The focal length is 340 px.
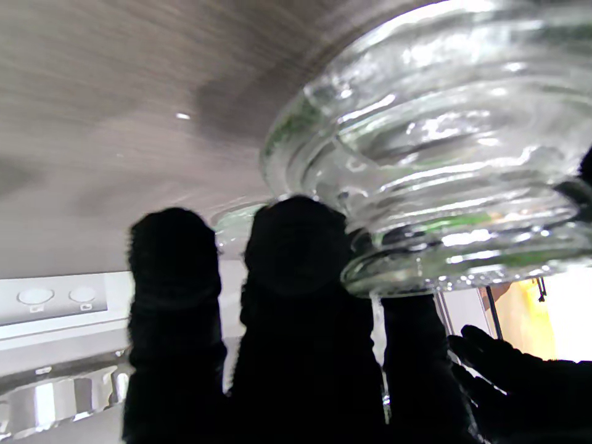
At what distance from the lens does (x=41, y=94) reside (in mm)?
79

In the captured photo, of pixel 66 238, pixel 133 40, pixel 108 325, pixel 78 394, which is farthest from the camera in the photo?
pixel 108 325

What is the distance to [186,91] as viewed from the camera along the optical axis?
84 millimetres

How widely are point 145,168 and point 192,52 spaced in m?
0.068

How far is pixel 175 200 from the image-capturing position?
17.1cm

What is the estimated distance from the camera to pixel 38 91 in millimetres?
79

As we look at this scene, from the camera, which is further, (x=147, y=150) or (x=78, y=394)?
(x=78, y=394)

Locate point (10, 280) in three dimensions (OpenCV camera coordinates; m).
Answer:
(-0.304, 0.062, 0.381)

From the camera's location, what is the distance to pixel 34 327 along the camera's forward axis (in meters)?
0.377

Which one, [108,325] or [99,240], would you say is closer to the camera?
[99,240]

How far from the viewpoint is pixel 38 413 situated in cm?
34.9

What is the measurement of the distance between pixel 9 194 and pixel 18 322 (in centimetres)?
31.6

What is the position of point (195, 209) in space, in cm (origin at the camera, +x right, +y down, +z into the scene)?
(-5.6, -0.7, 19.5)

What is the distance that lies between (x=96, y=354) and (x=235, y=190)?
347mm

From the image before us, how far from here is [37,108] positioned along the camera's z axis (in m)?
0.085

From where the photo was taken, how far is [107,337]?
0.414 m

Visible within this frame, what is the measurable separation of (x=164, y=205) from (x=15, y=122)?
0.091 meters

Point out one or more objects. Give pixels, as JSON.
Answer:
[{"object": "ribbed lid", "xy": [449, 172]}]
